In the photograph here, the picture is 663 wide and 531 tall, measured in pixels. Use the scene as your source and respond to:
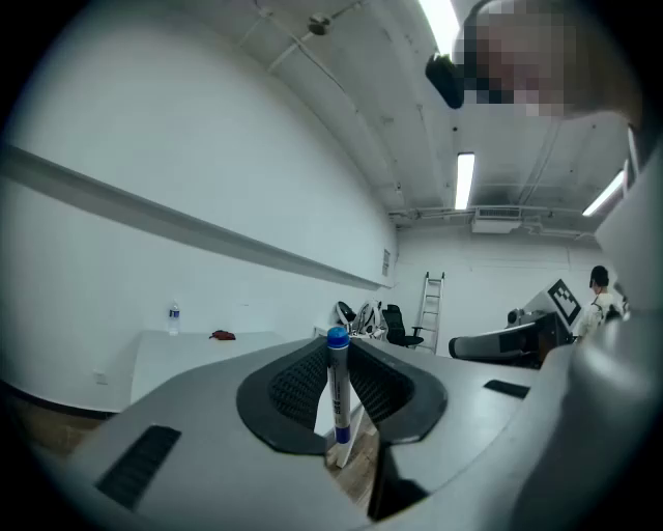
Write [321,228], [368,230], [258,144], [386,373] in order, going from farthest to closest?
1. [368,230]
2. [321,228]
3. [258,144]
4. [386,373]

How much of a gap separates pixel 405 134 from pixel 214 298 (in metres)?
2.34

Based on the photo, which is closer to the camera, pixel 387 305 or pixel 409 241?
pixel 387 305

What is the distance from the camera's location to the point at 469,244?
2.57 metres

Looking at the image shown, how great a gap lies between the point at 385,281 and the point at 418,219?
137.2cm

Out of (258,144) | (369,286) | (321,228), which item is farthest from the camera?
(369,286)

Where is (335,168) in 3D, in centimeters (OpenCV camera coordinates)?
(2.9, -101.2, 149.9)

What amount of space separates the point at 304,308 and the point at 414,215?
254.0 cm

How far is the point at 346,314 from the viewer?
1.70 m

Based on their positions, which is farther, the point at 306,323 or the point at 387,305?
the point at 387,305

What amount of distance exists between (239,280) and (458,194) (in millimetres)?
2535

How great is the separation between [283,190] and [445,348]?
11.892ft

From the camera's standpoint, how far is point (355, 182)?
72.57 inches

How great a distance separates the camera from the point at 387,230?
285.6cm

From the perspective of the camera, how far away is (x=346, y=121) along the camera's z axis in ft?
4.14

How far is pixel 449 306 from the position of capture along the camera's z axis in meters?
2.59

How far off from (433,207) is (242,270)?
297.5 cm

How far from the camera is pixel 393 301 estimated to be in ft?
10.61

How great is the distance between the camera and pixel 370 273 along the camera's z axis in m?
2.27

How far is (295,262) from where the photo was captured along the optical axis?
132.8cm

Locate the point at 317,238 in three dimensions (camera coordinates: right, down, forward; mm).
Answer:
(-130, -231, 1349)

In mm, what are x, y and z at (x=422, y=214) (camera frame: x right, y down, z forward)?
(1668, -936, 2605)

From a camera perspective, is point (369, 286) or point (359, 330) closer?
point (359, 330)
